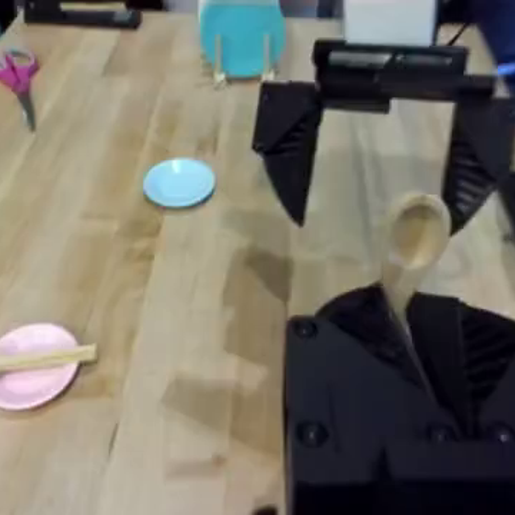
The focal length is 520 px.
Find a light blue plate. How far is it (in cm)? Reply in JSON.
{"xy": [180, 180], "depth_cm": 59.9}
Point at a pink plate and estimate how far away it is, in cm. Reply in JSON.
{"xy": [15, 391], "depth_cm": 42.5}
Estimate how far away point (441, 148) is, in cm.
66.2
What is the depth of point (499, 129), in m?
0.334
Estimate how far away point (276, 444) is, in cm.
40.8
